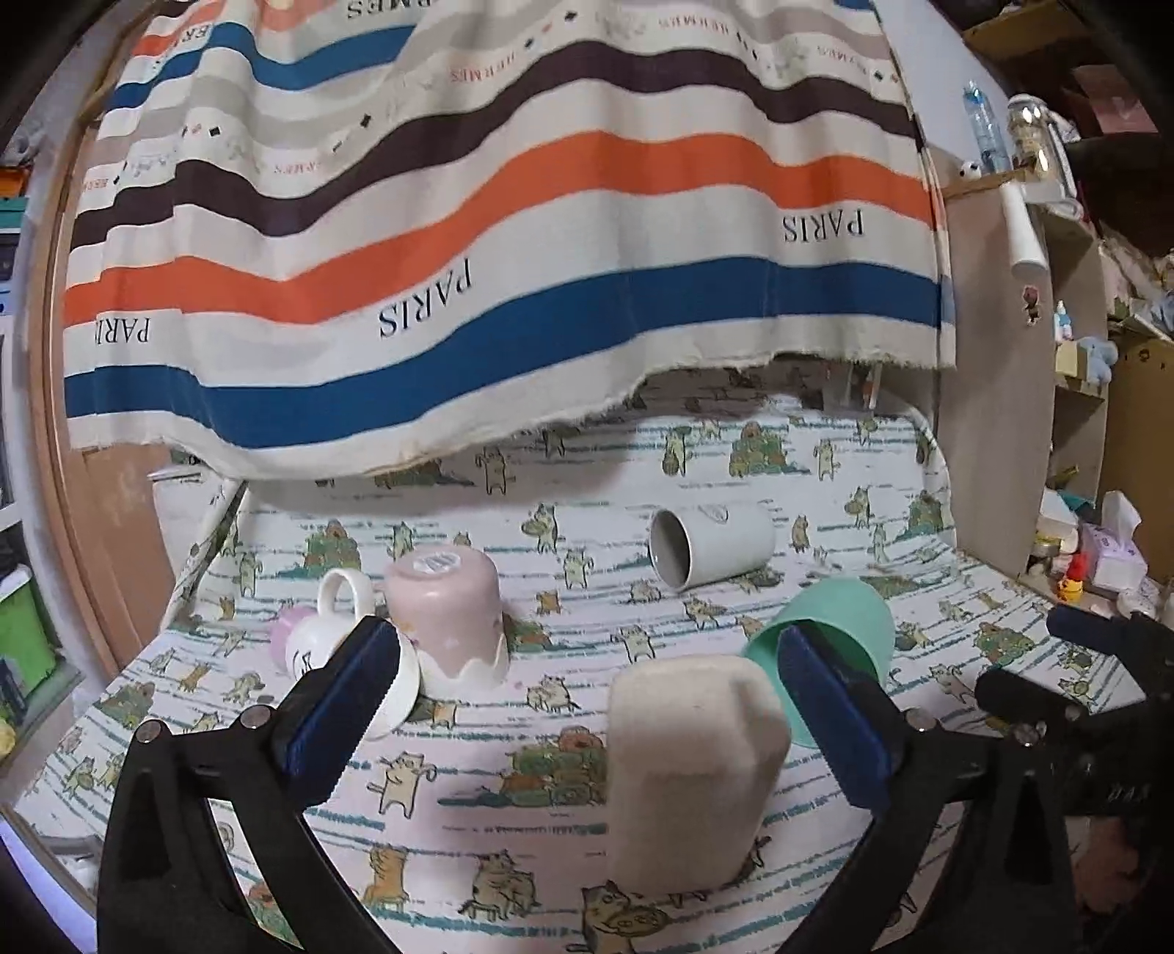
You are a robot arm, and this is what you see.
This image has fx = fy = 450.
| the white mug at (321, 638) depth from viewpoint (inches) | 9.1 |
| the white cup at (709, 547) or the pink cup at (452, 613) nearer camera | pink cup |
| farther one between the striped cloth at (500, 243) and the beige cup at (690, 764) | striped cloth |
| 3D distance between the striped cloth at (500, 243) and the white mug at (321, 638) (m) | 0.330 |
